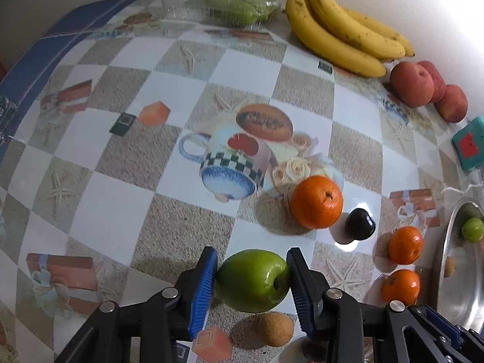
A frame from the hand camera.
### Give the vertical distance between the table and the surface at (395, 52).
0.054 m.

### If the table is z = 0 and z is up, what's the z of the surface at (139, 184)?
0.000 m.

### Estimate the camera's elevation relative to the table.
0.158 m.

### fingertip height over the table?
0.024 m.

